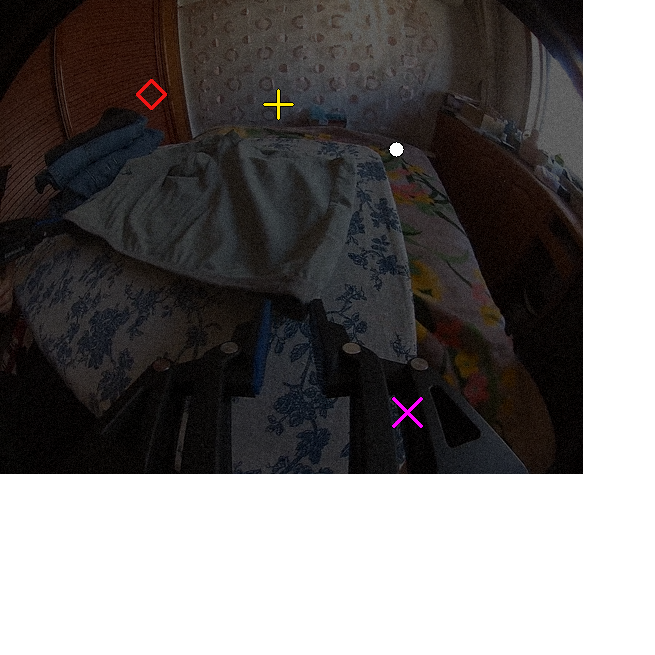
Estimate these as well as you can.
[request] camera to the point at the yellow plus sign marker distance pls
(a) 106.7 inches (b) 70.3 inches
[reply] b
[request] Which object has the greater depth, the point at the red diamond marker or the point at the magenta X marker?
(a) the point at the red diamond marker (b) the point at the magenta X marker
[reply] a
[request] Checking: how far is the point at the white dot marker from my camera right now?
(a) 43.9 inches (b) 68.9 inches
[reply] a
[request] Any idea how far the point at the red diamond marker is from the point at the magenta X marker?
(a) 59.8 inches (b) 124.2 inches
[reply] a
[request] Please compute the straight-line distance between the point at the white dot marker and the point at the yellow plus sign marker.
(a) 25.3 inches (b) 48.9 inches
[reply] b
